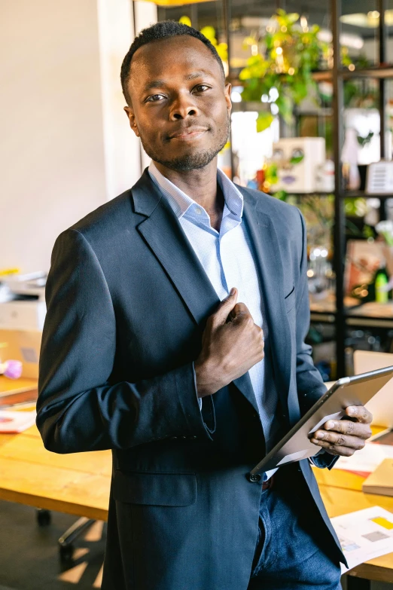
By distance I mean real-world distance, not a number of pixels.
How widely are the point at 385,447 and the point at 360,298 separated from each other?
6.86 feet

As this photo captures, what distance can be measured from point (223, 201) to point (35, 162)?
3.54 meters

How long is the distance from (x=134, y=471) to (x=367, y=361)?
133cm

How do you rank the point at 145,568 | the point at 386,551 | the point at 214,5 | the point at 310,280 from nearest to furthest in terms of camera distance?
the point at 145,568, the point at 386,551, the point at 310,280, the point at 214,5

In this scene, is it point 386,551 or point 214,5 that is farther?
point 214,5

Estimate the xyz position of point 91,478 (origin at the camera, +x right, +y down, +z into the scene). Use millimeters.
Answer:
(-311, 544, 1957)

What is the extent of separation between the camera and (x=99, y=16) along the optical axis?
4.26 m

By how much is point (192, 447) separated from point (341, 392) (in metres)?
0.29

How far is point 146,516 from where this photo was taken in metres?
1.18

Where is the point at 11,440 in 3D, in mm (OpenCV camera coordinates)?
(-654, 515, 2340)

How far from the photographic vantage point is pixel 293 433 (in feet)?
3.60

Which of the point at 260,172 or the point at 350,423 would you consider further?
the point at 260,172

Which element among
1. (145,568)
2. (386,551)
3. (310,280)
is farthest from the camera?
(310,280)

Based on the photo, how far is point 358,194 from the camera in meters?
3.88

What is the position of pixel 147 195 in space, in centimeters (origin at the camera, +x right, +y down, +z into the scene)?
(-9, -19, 125)

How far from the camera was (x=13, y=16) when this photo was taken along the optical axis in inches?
178

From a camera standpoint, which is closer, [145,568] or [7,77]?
[145,568]

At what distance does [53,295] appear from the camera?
3.84 feet

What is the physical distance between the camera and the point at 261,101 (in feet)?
13.7

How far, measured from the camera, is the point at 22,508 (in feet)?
12.3

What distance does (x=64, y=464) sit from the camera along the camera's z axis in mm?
2076

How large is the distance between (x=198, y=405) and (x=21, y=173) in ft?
13.0

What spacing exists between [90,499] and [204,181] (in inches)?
38.4
